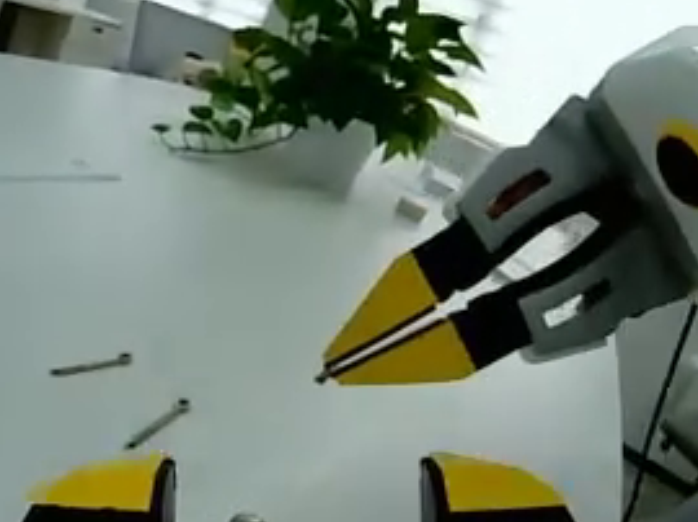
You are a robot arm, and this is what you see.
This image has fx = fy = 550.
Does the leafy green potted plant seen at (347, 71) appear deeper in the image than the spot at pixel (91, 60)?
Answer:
No
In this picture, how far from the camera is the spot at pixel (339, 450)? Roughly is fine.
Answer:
31 cm
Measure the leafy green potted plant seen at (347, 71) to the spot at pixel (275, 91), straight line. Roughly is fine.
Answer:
12 cm
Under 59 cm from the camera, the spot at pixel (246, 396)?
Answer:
Yes
